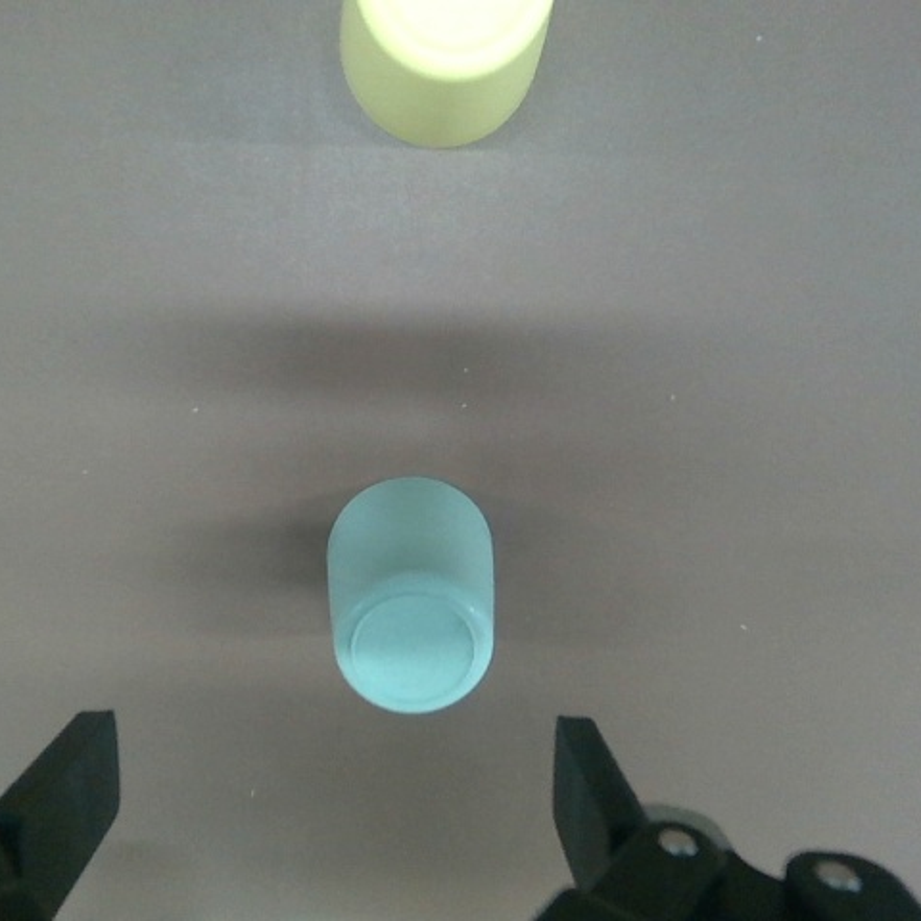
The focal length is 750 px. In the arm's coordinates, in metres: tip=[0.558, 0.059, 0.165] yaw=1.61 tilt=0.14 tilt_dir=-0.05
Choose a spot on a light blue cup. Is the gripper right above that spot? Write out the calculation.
Light blue cup: pixel (411, 555)
Spot straight below the gripper: (365, 527)
Offset right in the image ~ 0.018 m
Offset up in the image ~ -0.002 m
Image right, in the arm's axes = (cos(yaw), sin(yaw)) = (cos(1.61), sin(1.61)) = (-0.039, 0.999)
Image up, in the arm's axes = (-sin(yaw), cos(yaw)) = (-0.999, -0.039)
Move = offset right * image right + offset up * image up = 0.018 * (-0.039, 0.999) + (-0.002) * (-0.999, -0.039) = (0.001, 0.018) m
New position = tip + move = (0.558, 0.059) + (0.001, 0.018) = (0.559, 0.077) m
Distance to move = sqrt(0.001**2 + 0.018**2) = 0.018 m
Lined up (within 0.02 m)? 0.018 < 0.02, so yes
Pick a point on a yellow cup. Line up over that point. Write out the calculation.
Yellow cup: pixel (440, 71)
Spot straight below the gripper: (365, 527)
Offset right in the image ~ 0.026 m
Offset up in the image ~ 0.153 m
Image right, in the arm's axes = (cos(yaw), sin(yaw)) = (cos(1.61), sin(1.61)) = (-0.039, 0.999)
Image up, in the arm's axes = (-sin(yaw), cos(yaw)) = (-0.999, -0.039)
Move = offset right * image right + offset up * image up = 0.026 * (-0.039, 0.999) + 0.153 * (-0.999, -0.039) = (-0.154, 0.020) m
New position = tip + move = (0.558, 0.059) + (-0.154, 0.020) = (0.404, 0.079) m
Distance to move = sqrt((-0.154)**2 + 0.020**2) = 0.155 m
Lined up already (within 0.02 m)? 0.155 >= 0.02, so no
